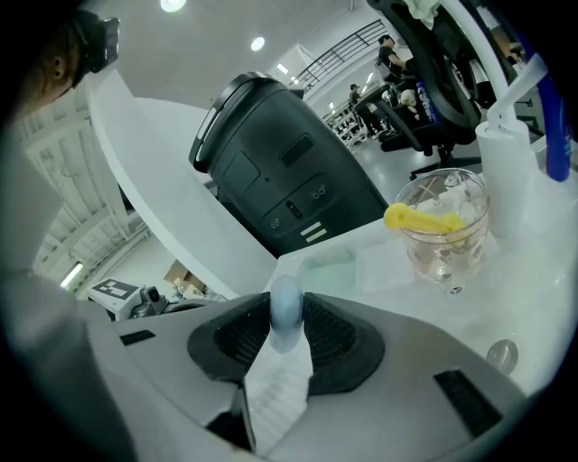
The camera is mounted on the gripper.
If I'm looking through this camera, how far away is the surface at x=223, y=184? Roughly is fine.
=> 0.57 m
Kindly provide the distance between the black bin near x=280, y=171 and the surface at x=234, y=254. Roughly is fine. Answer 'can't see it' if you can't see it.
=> 0.35 m
